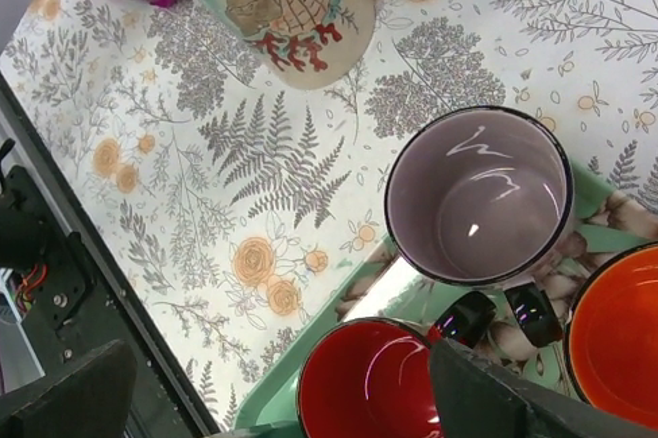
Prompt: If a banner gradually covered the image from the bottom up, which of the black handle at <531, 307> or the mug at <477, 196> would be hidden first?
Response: the black handle

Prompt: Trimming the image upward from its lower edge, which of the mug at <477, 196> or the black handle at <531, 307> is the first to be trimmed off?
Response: the black handle

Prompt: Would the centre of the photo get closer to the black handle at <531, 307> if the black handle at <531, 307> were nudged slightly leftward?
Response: yes

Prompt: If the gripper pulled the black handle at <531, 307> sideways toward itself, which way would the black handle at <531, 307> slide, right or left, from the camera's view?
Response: left

